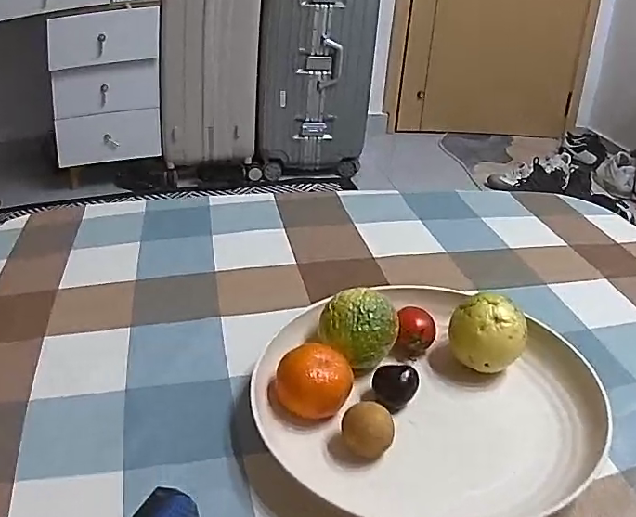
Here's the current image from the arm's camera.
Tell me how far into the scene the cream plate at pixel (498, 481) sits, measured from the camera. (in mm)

267 millimeters.

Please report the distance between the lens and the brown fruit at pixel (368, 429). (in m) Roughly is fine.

0.27 meters.

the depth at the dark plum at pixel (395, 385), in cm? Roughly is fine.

31 centimeters.

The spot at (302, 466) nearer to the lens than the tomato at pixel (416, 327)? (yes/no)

Yes.

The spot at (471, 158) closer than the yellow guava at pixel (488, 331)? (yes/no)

No.

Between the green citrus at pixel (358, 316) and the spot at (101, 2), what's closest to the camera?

The green citrus at pixel (358, 316).

